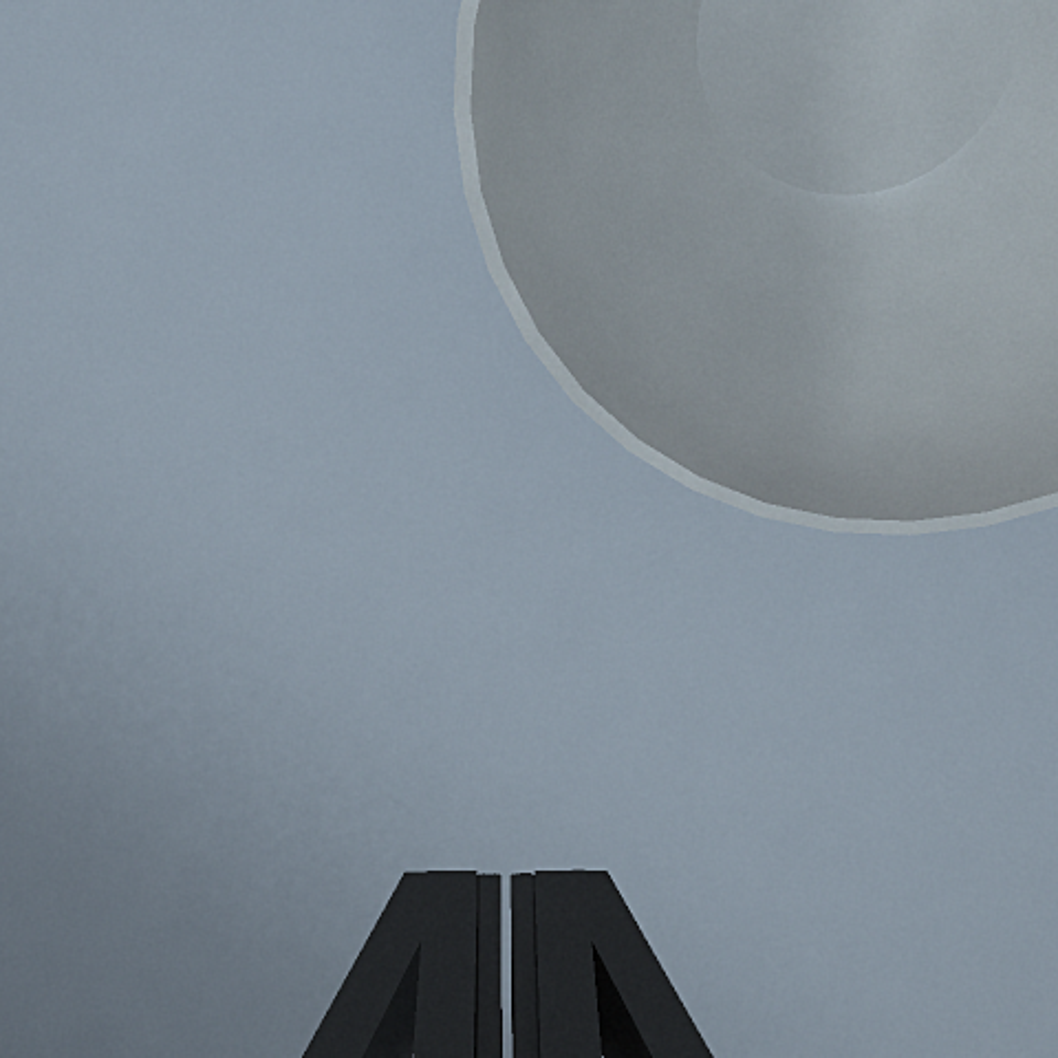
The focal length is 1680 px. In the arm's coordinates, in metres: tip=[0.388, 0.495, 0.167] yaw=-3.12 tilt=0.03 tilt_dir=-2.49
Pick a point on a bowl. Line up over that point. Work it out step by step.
Bowl: at (922, 230)
Where the gripper would land: (473, 181)
Gap right in the picture ≈ 0.099 m
Gap up in the picture ≈ -0.027 m
Picture right, in the arm's axes = (cos(yaw), sin(yaw)) = (cos(-3.12), sin(-3.12)) = (-1.000, -0.022)
Picture up, in the arm's axes = (-sin(yaw), cos(yaw)) = (0.022, -1.000)
Move = gap right · picture right + gap up · picture up = 0.099 · (-1.000, -0.022) + (-0.027) · (0.022, -1.000) = (-0.100, 0.025) m
Target = tip + move = (0.388, 0.495) + (-0.100, 0.025) = (0.288, 0.520) m
Length of the move = √((-0.100)² + 0.025²) = 0.103 m
Lined up before moving (within 0.02 m)? 0.103 ≥ 0.02, so no
